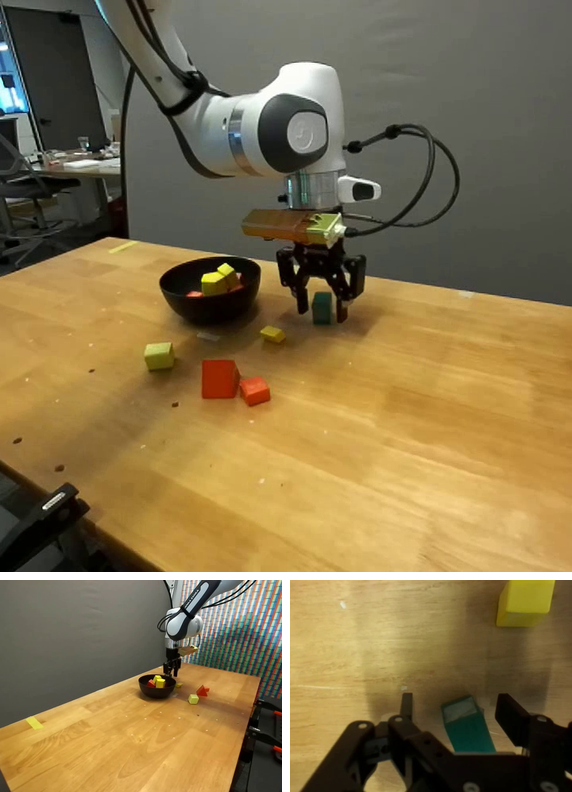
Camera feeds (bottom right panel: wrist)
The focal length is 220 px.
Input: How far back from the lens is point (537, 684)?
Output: It's roughly 18 cm from the lens.
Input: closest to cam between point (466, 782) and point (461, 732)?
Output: Point (466, 782) is the nearer one.
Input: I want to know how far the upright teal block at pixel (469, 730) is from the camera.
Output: Approximately 15 cm.
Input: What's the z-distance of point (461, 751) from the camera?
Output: Looks like 15 cm.
